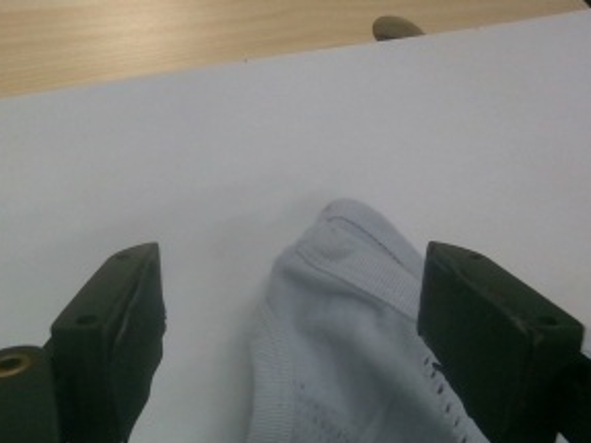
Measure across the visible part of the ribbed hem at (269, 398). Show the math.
Real span ≈ 1.5 cm
Edges: (253, 397), (292, 401)
Span in pixels = √((292 - 253)² + (401 - 397)²) = 39 px
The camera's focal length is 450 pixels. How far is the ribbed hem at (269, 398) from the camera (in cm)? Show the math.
Depth = focal length · real span / span in pixels = 450 · 1.5 / 39 = 17.3 cm
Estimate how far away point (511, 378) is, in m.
0.073
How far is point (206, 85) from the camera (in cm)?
24.6
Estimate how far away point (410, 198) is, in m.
0.248
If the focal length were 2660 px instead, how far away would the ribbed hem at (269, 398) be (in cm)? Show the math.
Depth = focal length · real span / span in pixels = 2660 · 1.5 / 39 = 102.3 cm
